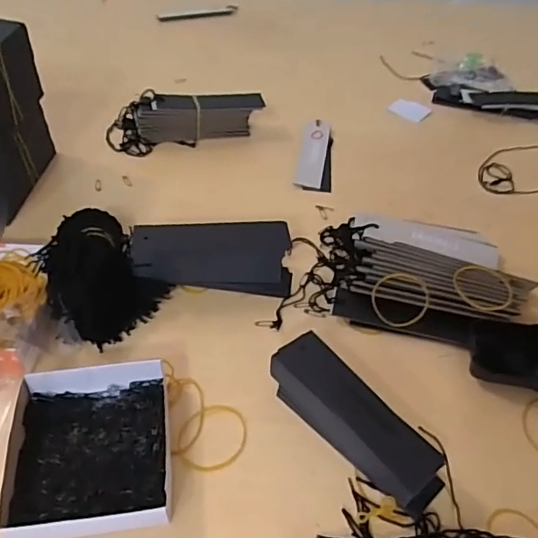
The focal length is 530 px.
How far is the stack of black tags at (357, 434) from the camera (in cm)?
35.9
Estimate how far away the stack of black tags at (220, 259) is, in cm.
44.9
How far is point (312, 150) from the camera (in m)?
0.594
